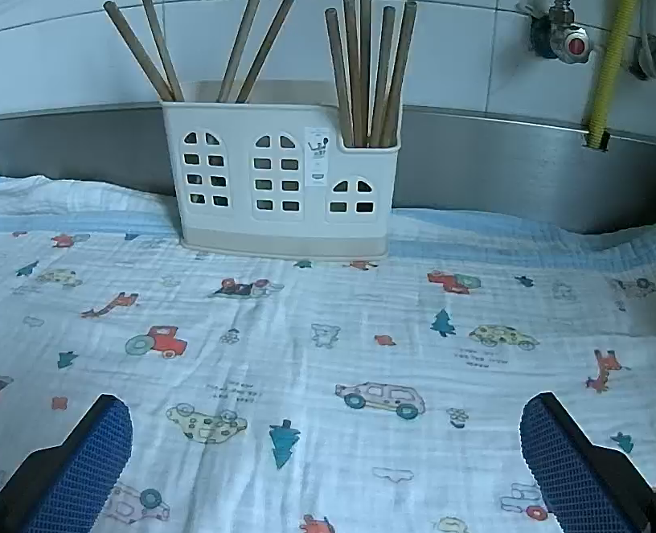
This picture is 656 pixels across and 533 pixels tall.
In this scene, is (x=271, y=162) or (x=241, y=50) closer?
(x=271, y=162)

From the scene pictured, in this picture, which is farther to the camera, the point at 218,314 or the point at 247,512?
the point at 218,314

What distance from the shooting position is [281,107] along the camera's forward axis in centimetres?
35.7

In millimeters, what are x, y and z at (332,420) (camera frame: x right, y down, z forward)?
(3, 92, 286)

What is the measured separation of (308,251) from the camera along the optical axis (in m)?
0.44

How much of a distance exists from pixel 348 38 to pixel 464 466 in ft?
0.88

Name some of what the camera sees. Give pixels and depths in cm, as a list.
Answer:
- cloth-covered desk (324,374): 32.0 cm
- holder (280,173): 39.3 cm

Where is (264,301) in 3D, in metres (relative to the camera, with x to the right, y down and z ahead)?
(-0.049, 0.027, 0.380)

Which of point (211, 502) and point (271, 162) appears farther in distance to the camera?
point (271, 162)

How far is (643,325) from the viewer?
0.36m

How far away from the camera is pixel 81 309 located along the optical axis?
1.202 ft

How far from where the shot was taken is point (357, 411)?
29.3cm

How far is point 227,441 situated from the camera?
26.9 centimetres

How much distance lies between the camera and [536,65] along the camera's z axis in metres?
0.44

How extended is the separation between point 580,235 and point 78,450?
52.5 cm

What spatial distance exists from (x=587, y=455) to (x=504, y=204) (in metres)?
0.45

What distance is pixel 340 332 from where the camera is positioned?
35.7cm

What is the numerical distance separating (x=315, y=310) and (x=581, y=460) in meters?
0.30
